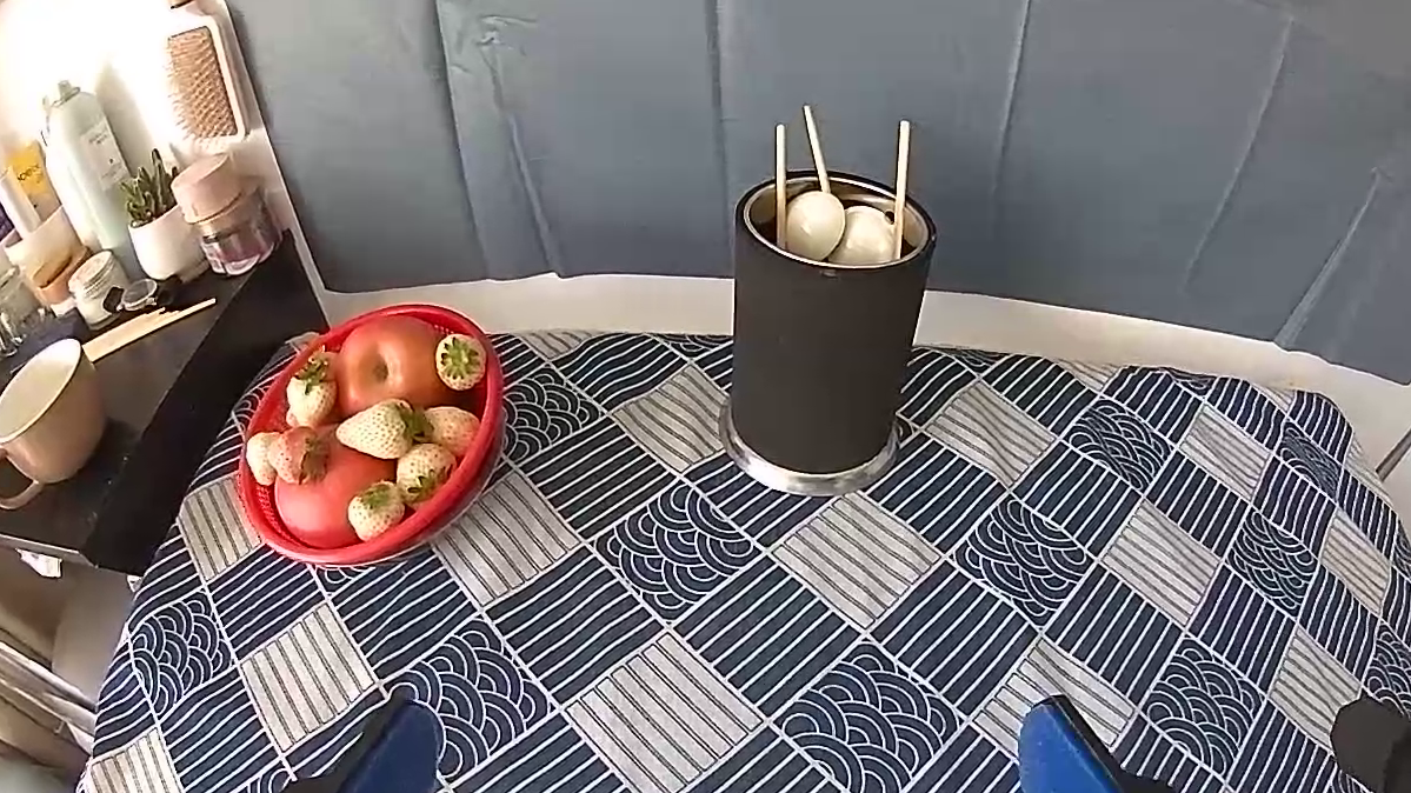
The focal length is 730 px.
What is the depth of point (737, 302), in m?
0.387
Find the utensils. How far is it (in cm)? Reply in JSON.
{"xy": [864, 239], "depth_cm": 38.5}
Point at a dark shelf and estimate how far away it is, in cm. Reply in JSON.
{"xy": [127, 430], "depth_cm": 39.8}
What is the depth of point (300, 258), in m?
0.563
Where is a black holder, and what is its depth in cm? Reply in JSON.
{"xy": [831, 334], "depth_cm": 35.7}
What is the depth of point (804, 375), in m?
0.382
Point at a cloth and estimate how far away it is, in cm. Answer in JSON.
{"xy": [726, 675], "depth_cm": 37.2}
